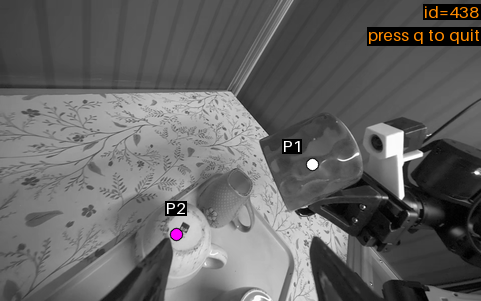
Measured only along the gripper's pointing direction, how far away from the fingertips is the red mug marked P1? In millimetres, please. 78
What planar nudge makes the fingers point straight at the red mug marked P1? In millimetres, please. 71 to the right, 3 up
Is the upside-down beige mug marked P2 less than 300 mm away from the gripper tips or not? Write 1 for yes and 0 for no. 1
